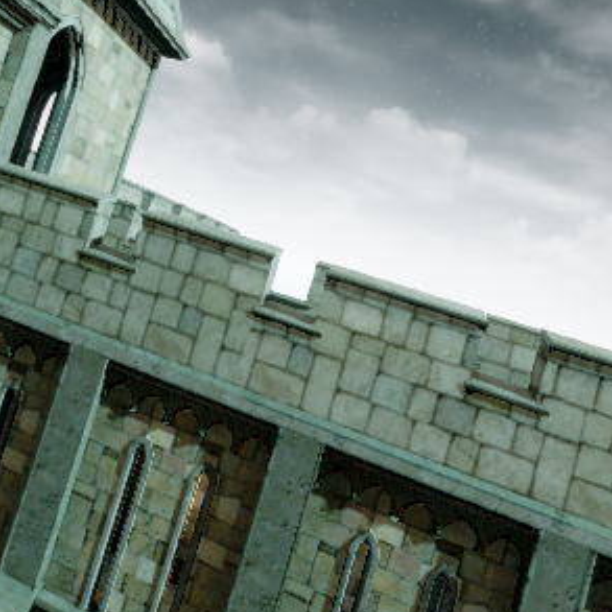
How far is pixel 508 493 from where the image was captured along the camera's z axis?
9.32 metres

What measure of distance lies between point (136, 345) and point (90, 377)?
0.82 m

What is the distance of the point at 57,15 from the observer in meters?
10.2

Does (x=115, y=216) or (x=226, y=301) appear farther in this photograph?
(x=115, y=216)

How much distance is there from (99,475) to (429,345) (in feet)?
16.4

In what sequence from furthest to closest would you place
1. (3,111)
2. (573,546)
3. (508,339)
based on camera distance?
1. (508,339)
2. (3,111)
3. (573,546)

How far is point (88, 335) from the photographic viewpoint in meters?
9.67

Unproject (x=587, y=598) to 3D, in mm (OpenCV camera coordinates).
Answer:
(3158, 3282, 9489)

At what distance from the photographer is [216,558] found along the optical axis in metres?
9.85

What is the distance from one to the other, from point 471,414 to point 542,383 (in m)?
0.93

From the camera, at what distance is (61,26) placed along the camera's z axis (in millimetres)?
11344

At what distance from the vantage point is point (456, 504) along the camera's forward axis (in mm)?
9472

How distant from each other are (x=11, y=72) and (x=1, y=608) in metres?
8.02

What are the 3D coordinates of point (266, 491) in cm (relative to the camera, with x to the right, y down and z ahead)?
(-61, 236, 951)

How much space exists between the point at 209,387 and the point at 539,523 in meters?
4.24

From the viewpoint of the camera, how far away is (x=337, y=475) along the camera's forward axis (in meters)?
9.68

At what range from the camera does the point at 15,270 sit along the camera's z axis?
32.1ft

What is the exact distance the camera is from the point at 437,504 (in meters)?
9.53

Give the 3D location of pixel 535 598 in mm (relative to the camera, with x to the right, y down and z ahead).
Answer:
(2528, 3263, 9285)

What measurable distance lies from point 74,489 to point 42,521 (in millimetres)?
580

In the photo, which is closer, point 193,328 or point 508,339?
point 193,328

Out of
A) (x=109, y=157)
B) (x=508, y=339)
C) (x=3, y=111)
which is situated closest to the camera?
(x=3, y=111)
